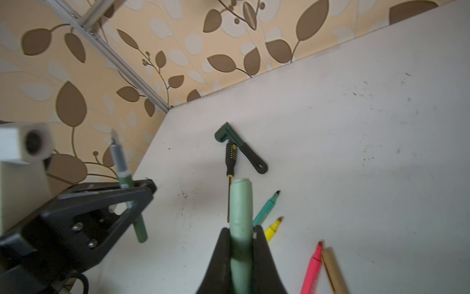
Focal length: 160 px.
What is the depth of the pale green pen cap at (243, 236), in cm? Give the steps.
Physical span ≈ 1.2 cm
Endpoints: (230, 236), (253, 236)
Apparent span = 253 - 230 = 23 px
Depth = focal length × physical span / apparent span = 160 × 1.2 / 23 = 8.3 cm
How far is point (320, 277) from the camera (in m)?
0.237
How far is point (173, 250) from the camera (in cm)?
37.8
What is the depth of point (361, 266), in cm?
22.4
